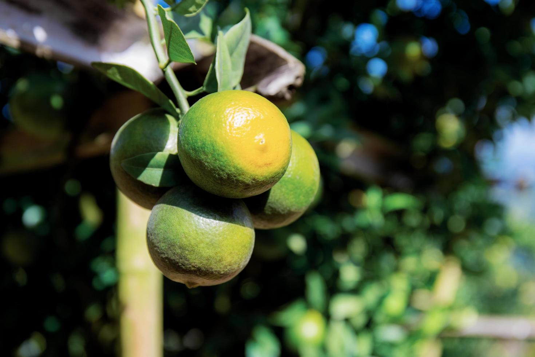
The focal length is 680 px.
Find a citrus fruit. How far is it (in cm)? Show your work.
Pixel: (235, 144)
Opposite edges: (179, 134), (290, 152)
Span in the image = sqrt((290 - 179)**2 + (152 - 134)**2) = 112 px
Physical span ~ 5.6 cm
Distance from the camera = focal length * physical span / span in the image = 680 * 5.6 / 112 = 34.0 cm
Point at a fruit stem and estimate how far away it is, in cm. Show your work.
Pixel: (177, 89)
Opposite edges: (167, 66), (186, 110)
Span in the image = sqrt((186 - 167)**2 + (110 - 66)**2) = 48 px
Physical span ~ 2.7 cm
Distance from the camera = focal length * physical span / span in the image = 680 * 2.7 / 48 = 38.3 cm
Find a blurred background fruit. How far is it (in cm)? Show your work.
Pixel: (41, 105)
Opposite edges: (31, 73), (52, 139)
Span in the image = sqrt((52 - 31)**2 + (139 - 73)**2) = 69 px
Physical span ~ 6.4 cm
Distance from the camera = focal length * physical span / span in the image = 680 * 6.4 / 69 = 63.1 cm
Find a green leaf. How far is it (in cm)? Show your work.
Pixel: (136, 83)
Opposite edges: (92, 62), (177, 110)
Span in the image = sqrt((177 - 92)**2 + (110 - 62)**2) = 98 px
Physical span ~ 5.5 cm
Distance from the camera = focal length * physical span / span in the image = 680 * 5.5 / 98 = 38.2 cm
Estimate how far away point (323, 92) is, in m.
0.83
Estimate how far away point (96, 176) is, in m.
0.88
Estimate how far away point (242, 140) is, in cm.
33.9
